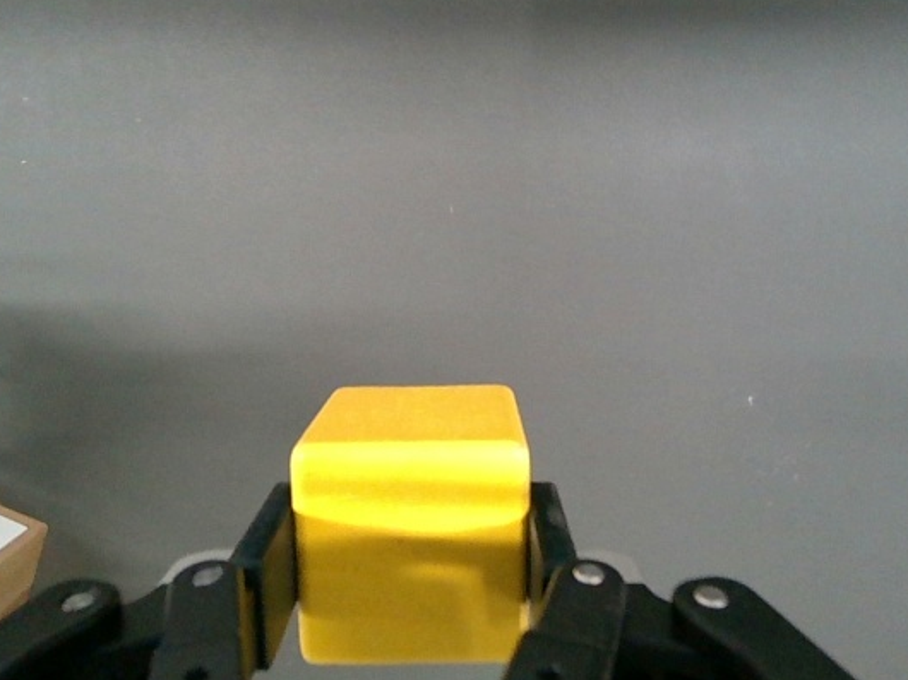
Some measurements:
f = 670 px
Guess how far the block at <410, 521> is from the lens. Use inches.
5.5 inches
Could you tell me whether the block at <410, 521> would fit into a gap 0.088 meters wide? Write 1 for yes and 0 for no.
1
